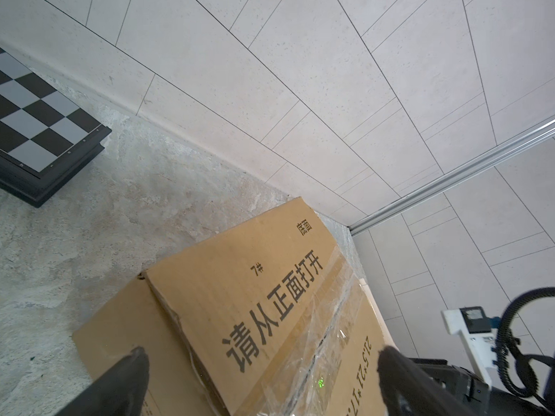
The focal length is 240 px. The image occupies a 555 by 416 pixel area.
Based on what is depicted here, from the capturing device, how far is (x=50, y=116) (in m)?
0.271

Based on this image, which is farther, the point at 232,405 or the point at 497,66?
the point at 497,66

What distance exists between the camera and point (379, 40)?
1.421 ft

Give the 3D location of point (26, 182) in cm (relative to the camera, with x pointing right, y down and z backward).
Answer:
(-25.0, -2.4, -22.3)

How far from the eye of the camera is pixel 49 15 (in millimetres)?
317

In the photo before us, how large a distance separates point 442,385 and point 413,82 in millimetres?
493

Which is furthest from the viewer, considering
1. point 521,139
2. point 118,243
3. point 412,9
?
point 521,139

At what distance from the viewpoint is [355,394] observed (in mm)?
189

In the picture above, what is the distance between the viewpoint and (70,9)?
0.317 m

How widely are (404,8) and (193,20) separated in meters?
0.325

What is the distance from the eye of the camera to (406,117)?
58.1cm

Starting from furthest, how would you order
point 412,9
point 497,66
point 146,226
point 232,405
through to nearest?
point 497,66
point 412,9
point 146,226
point 232,405

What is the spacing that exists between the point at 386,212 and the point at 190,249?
0.867 meters

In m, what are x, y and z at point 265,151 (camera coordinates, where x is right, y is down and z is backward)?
(-0.033, -0.124, -0.583)

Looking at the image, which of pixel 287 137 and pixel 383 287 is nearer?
pixel 287 137

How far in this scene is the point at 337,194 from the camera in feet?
2.562

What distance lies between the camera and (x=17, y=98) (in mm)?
253

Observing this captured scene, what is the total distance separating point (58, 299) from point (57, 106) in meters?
0.217

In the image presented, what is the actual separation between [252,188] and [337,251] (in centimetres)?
33.4

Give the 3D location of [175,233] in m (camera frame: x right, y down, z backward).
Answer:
(-0.159, 0.038, -0.359)

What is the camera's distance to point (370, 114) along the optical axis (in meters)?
0.555

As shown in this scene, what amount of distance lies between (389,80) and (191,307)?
536 millimetres

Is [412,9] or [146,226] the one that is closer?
[146,226]
